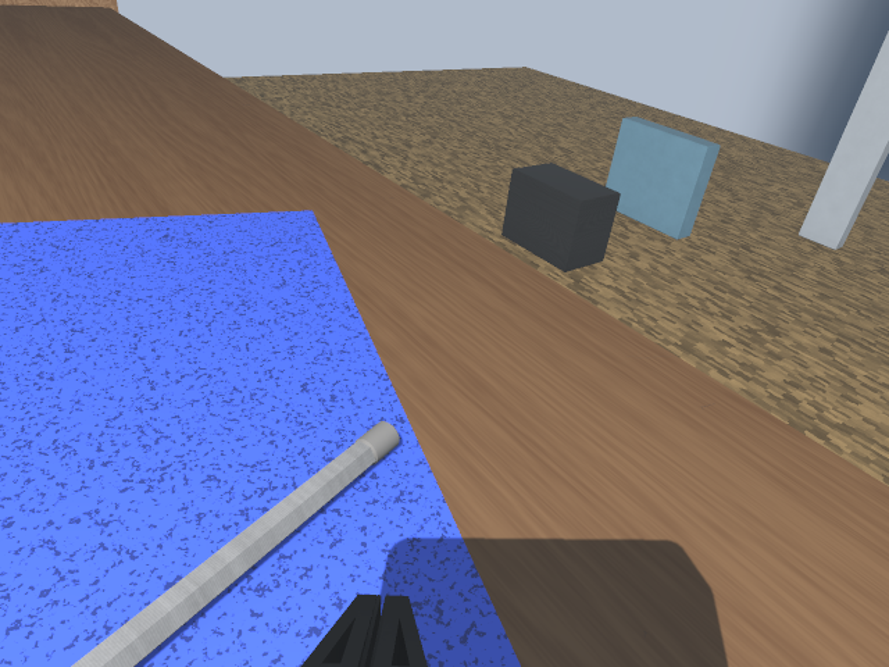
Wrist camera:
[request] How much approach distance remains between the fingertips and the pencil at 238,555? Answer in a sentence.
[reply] Moving straight along its axis, the tool tip reaches the level of the pencil at 238,555 after 5.3 cm.
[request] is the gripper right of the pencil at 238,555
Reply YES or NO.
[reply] YES
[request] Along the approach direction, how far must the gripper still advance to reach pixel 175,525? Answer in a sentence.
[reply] Counting only the direction the gripper points, pixel 175,525 is ahead of the jaw tips by 7.1 cm.
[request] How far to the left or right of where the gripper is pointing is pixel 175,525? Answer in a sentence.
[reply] With respect to the gripper tips, the lateral displacement of pixel 175,525 is 6.9 cm to the left.
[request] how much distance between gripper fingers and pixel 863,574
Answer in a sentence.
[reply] Measured from the fingertips, pixel 863,574 is 16.6 cm away.
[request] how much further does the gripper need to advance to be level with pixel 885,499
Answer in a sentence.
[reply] Pixel 885,499 lies ahead of the gripper tips, along the gripper axis, by 11.2 cm.
